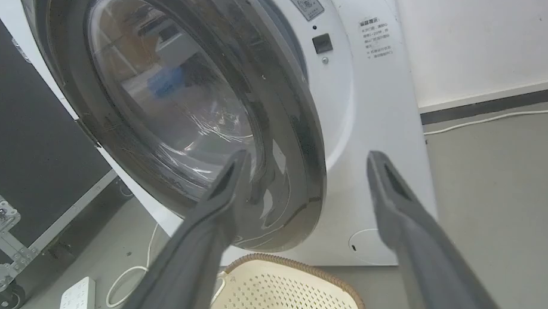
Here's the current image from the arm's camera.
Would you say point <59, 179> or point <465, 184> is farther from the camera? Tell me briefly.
That would be point <59, 179>.
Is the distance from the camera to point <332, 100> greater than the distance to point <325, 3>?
yes
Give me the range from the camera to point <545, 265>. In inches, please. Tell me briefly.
It's about 18.7 inches away.
